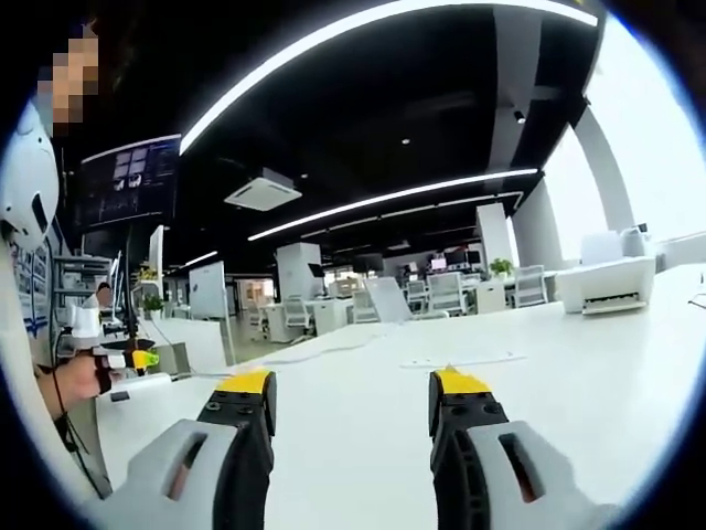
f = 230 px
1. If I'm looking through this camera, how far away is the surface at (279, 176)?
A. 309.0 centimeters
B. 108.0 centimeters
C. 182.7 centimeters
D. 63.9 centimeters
A.
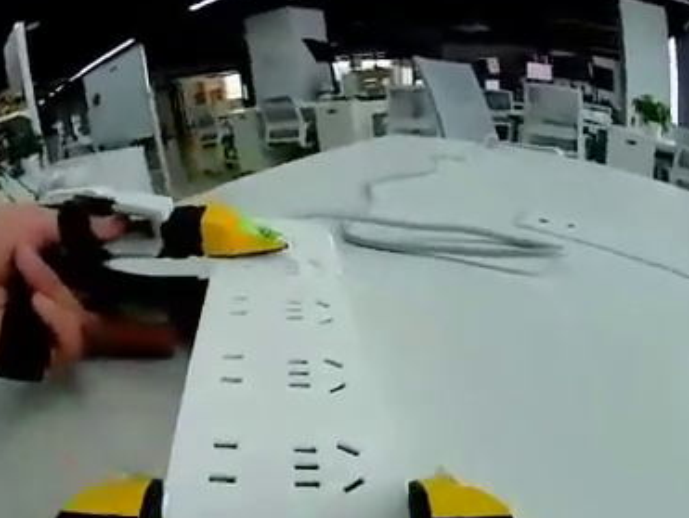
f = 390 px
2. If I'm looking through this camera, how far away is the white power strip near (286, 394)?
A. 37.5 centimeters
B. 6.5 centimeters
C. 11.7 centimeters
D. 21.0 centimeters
C.
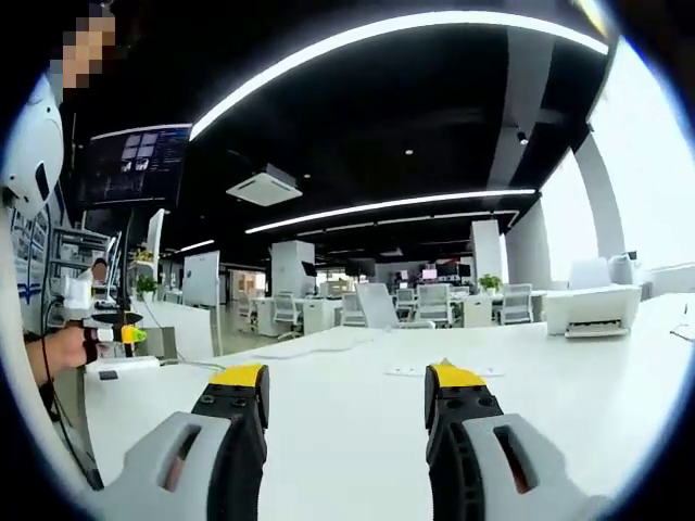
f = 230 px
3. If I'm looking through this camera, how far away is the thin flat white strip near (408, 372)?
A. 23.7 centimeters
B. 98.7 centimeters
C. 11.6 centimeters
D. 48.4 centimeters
D.
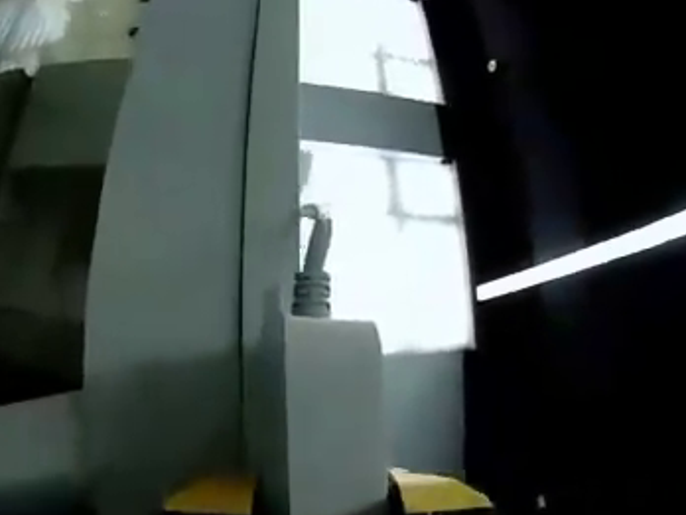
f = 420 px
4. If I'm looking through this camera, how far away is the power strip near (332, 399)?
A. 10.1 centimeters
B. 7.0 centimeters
A.
